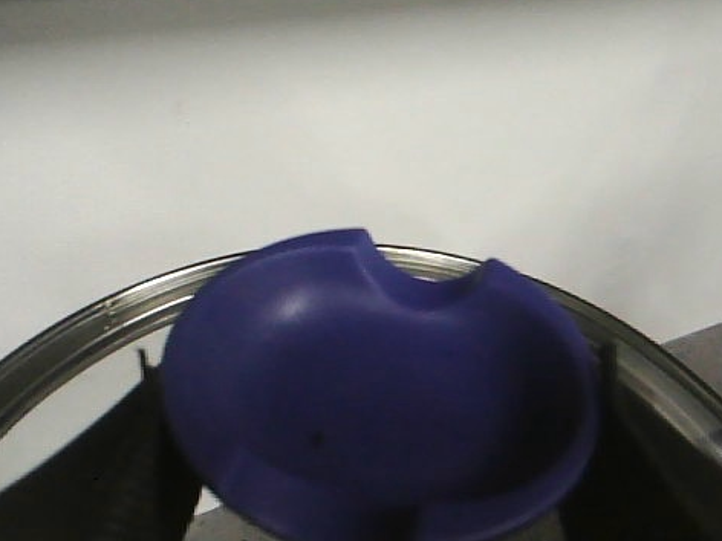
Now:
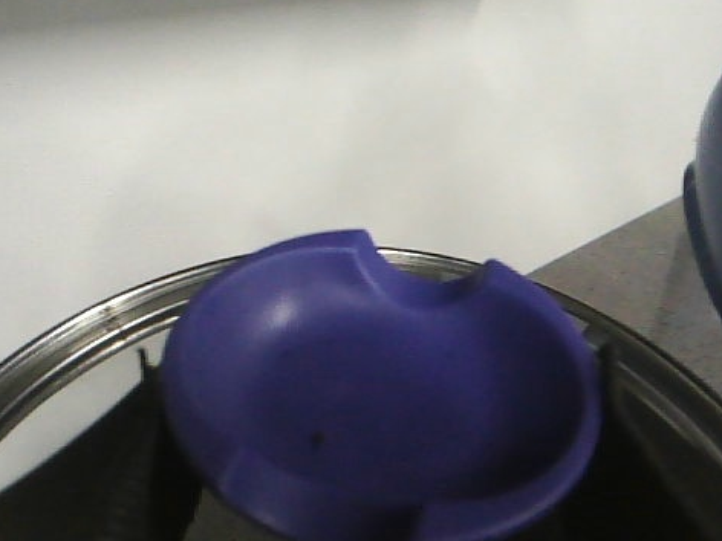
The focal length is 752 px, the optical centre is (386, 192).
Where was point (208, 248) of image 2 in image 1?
[485, 229]
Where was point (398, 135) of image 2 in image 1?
[682, 130]
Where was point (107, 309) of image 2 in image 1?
moved
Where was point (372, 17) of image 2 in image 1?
[674, 5]
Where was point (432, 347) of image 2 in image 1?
moved
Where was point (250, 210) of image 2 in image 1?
[527, 195]
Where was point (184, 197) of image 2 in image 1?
[471, 178]
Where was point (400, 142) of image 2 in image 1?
[682, 138]
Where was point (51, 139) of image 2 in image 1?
[370, 114]
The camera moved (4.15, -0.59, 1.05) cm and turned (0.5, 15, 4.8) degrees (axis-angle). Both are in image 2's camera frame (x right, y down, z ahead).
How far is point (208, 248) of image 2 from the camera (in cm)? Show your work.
Match in image 1: (485, 229)
Lens distortion: small
Without the rotation = (485, 229) rotated by (-0.5, -15, -4.8) degrees = (290, 235)
Disparity in x = 290 − 208 = 82 px
Pixels from centre = 290 − 386 = -96 px
Depth = (focal length × move right − pixels from centre × move ahead) / disparity = (752 × 4.15 − (-96) × 1.05) / 82 = (3120.8 − (-100.8)) / 82 = 3221.6 / 82 = 39.3 cm
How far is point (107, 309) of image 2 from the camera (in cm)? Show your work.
Match in image 1: it moved, so can't triangulate
Estimated depth ≈ 17.4 cm
